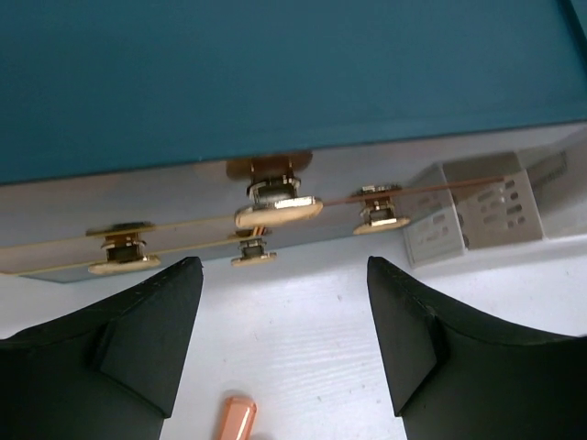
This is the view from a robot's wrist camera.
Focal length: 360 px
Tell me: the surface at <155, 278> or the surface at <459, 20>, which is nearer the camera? That would be the surface at <155, 278>.
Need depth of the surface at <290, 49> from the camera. Looks like 136 millimeters.
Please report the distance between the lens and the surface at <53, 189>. Roughly 118 millimeters.
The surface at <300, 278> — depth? Depth: 351 millimeters.
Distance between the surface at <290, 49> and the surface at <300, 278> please approx 246 millimeters
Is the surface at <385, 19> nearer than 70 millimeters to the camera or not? No
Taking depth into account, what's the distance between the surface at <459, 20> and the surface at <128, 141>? roughly 146 millimeters
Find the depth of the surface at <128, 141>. Its depth is about 116 millimeters.
